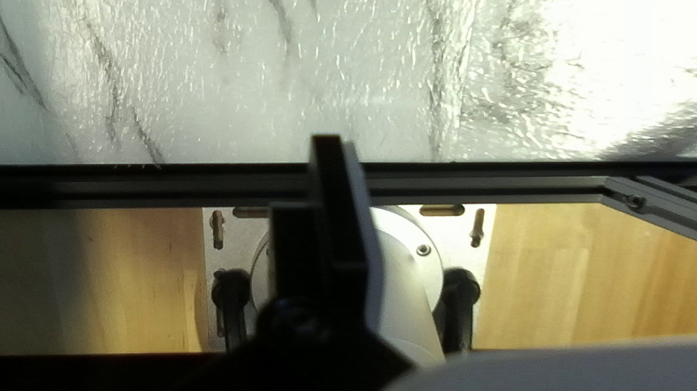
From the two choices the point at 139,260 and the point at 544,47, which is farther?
the point at 139,260

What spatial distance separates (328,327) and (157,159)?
40.6 centimetres

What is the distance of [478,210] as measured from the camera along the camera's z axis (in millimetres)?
536

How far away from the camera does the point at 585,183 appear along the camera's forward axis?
52.2cm

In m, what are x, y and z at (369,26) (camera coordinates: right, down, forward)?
(0.011, -0.095, 0.459)

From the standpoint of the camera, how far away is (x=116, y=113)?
470 mm

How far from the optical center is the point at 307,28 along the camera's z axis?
1.495 feet

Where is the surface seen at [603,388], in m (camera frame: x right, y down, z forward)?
(0.022, 0.017, 0.077)

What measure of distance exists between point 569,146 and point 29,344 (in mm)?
391

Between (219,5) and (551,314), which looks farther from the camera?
(551,314)

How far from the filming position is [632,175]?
1.727ft

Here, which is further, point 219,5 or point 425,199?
point 425,199

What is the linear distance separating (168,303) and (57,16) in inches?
8.61

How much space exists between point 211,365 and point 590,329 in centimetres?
54.1

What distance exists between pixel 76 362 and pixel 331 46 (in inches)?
22.36

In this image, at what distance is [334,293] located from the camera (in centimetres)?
10.7

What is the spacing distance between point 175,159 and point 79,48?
0.090 metres

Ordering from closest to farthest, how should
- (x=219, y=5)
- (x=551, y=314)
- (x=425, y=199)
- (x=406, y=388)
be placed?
(x=406, y=388) → (x=219, y=5) → (x=425, y=199) → (x=551, y=314)

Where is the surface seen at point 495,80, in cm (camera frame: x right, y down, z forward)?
(8.4, -6.7, 48.6)

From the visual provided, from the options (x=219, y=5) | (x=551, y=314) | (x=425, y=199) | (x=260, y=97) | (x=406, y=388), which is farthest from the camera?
(x=551, y=314)

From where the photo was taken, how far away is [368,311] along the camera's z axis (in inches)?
4.39

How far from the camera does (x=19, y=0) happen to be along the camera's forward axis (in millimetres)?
427

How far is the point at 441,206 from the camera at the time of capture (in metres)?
0.533
